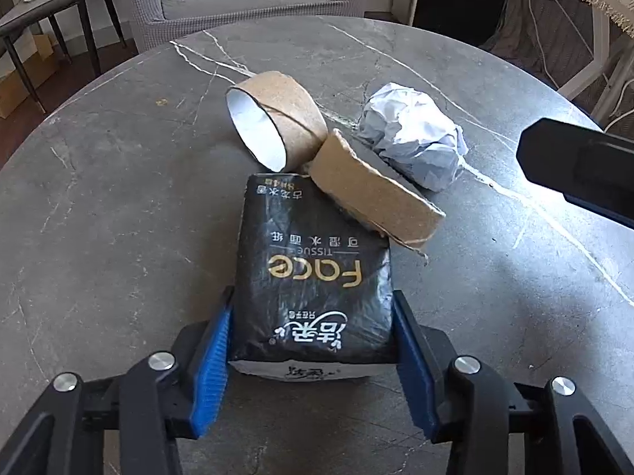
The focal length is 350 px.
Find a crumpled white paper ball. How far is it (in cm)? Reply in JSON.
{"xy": [414, 143], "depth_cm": 12.5}
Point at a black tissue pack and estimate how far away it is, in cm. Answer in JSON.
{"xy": [312, 286], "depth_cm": 10.6}
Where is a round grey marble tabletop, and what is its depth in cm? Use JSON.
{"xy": [90, 230], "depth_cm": 14.3}
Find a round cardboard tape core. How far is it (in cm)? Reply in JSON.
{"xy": [276, 123], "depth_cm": 13.0}
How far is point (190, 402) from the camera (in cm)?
6.6
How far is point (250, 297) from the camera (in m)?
0.102
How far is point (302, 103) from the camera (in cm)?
13.6
